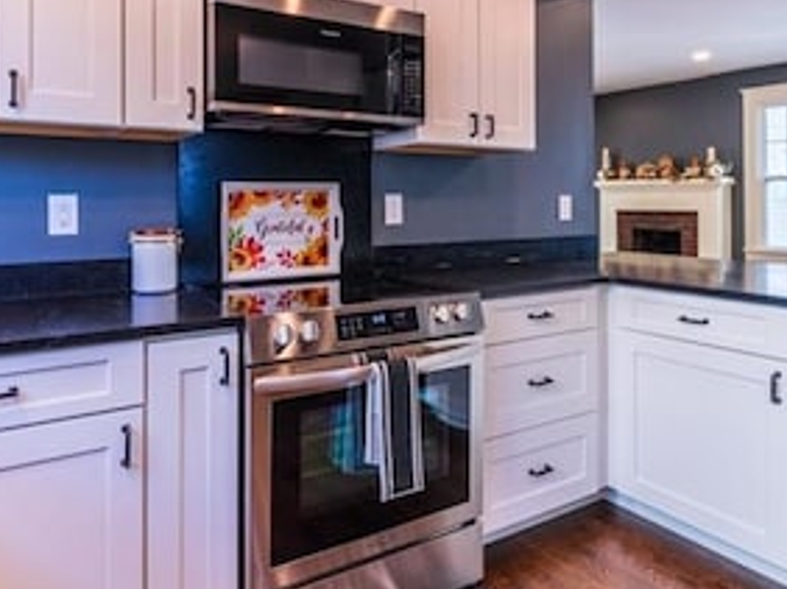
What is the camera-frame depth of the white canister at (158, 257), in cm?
209.2
